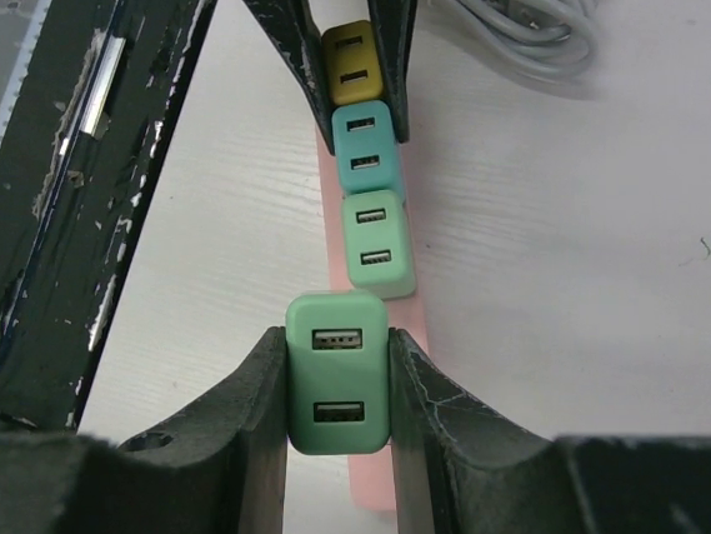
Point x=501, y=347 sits 0.28 metres from the camera.
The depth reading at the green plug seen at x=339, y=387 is 0.13 metres.
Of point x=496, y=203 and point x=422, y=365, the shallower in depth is point x=422, y=365.
